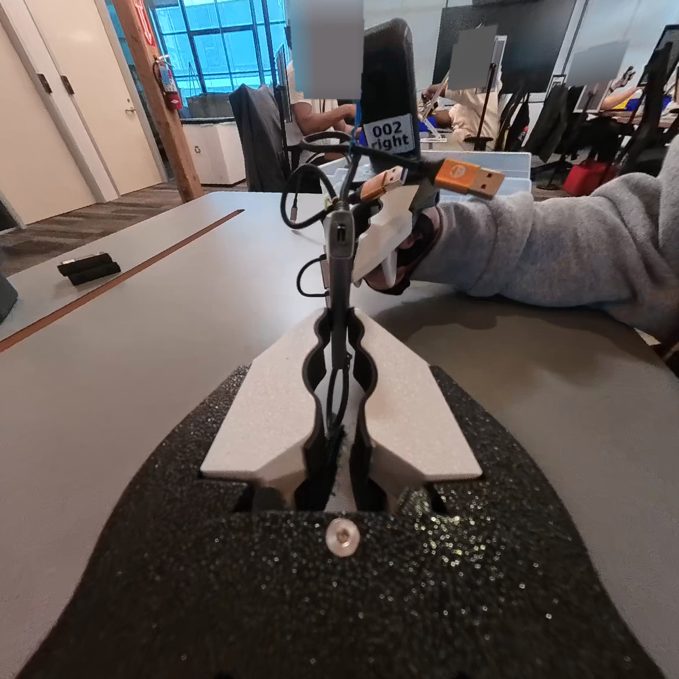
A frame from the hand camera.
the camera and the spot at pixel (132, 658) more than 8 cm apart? no
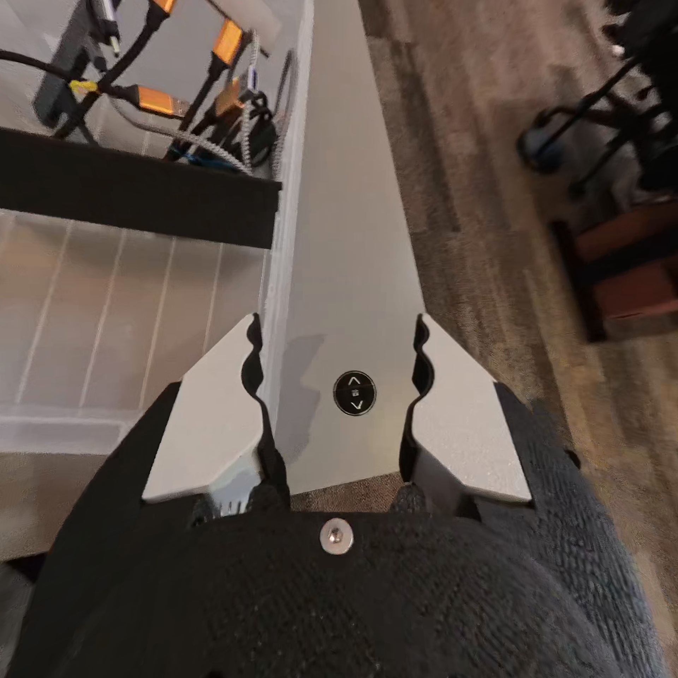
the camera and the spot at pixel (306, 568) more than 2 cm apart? yes
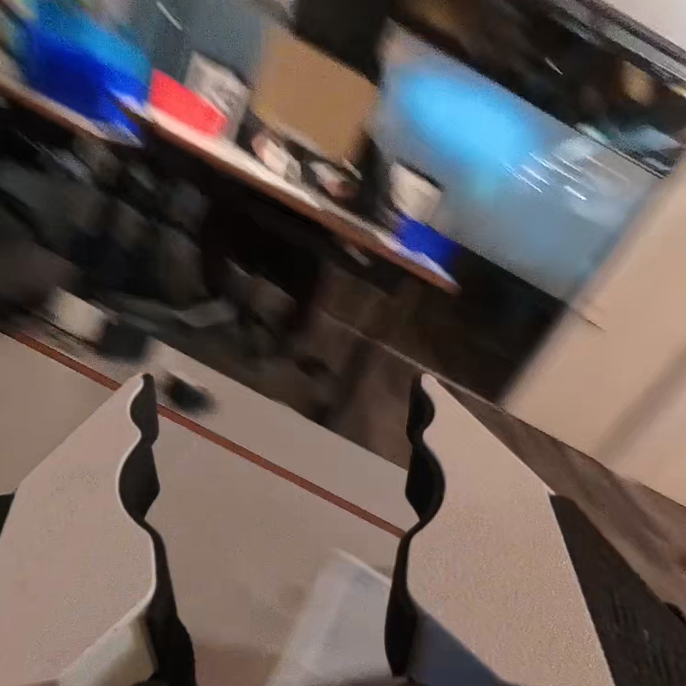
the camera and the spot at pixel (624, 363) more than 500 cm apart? no
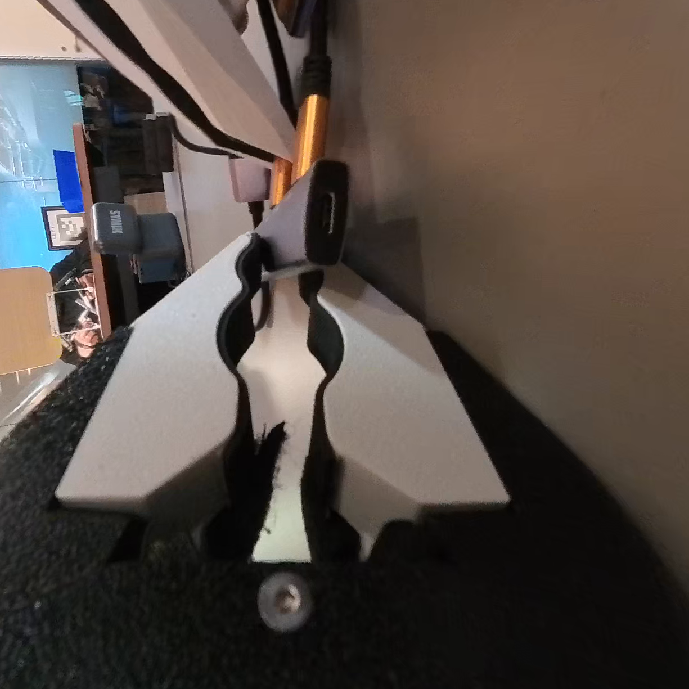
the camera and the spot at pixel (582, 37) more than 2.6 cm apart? yes
